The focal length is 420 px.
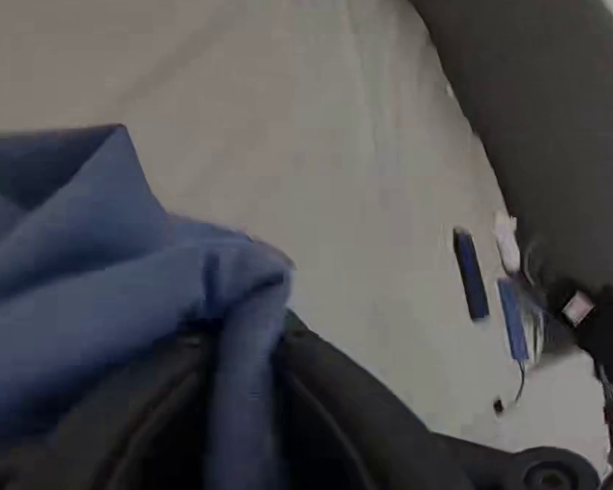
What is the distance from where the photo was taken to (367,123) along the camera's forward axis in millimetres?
581

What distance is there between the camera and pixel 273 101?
426mm

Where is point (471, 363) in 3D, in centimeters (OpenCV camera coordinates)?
(24.1, 18.2, 58.9)

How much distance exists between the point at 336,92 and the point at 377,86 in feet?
0.506

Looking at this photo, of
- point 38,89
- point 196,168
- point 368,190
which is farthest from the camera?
point 368,190

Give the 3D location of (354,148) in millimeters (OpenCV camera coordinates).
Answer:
(63, -120, 522)

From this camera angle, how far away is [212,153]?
33.3 centimetres

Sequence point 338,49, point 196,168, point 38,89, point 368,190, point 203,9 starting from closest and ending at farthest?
point 38,89, point 196,168, point 203,9, point 368,190, point 338,49

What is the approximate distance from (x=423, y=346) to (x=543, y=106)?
29.37 inches

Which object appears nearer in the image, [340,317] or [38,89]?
[38,89]

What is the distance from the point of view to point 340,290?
0.407 meters

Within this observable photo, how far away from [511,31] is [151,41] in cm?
101.2

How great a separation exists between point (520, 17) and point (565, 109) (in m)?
0.287

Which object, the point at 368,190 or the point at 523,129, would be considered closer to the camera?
the point at 368,190

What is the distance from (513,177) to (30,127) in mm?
1014

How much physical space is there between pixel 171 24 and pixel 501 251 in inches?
30.93

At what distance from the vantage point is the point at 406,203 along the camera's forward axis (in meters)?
0.583

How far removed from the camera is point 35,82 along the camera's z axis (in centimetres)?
22.3

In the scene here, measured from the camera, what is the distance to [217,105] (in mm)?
356

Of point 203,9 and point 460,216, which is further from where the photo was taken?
point 460,216

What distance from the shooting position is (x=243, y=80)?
398 millimetres

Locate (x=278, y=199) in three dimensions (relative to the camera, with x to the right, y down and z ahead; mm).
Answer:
(-25, -41, 380)

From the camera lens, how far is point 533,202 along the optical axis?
36.59 inches
